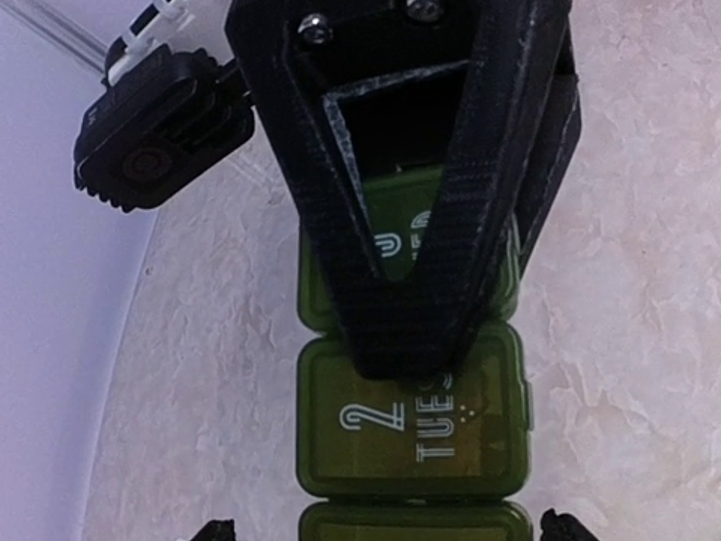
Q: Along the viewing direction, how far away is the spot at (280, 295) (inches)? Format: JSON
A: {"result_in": 15.9}
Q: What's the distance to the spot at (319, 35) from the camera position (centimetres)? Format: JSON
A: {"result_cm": 9.2}
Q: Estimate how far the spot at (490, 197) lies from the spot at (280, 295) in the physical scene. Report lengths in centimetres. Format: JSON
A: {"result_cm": 34.1}
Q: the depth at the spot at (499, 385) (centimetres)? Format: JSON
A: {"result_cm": 7.8}
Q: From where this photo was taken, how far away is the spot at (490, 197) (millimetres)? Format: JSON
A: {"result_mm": 74}
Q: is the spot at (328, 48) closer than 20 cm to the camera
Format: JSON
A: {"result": true}
